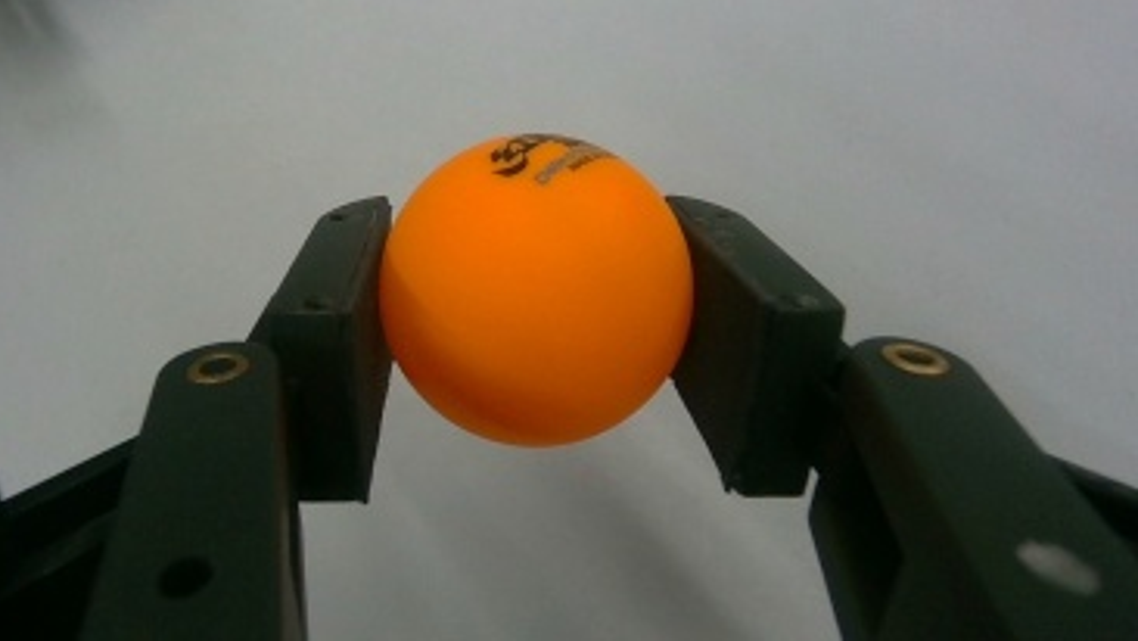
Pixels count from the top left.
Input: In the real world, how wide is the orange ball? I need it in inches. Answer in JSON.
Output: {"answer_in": 1.6}
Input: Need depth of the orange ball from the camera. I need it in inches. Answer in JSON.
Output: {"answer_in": 3.1}
